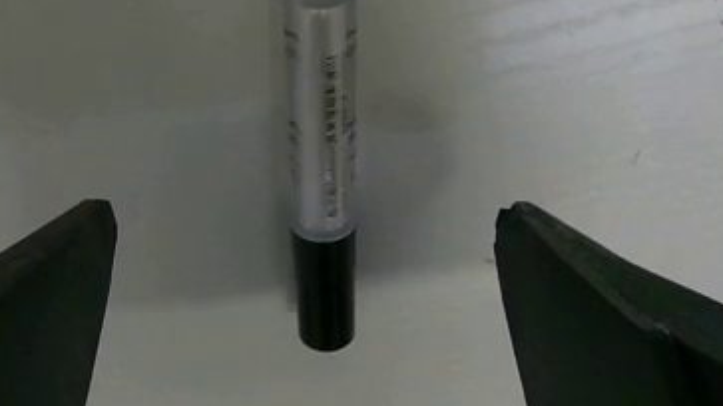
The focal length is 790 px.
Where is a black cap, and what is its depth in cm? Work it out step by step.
Pixel: (323, 263)
Endpoints: (297, 292), (353, 292)
Size in pixels = 353 - 297 = 56 px
Physical size ≈ 1.3 cm
Distance = focal length * physical size / size in pixels = 790 * 1.3 / 56 = 18.3 cm
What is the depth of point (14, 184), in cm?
17.3
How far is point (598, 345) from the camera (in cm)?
9.5
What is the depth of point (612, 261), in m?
0.106
